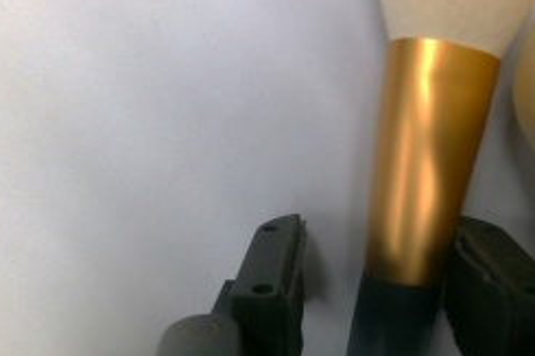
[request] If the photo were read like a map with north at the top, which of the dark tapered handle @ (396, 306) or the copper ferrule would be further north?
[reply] The copper ferrule.
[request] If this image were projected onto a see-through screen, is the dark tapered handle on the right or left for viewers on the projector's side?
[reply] Right.
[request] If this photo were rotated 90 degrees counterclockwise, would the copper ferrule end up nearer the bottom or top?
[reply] Top.
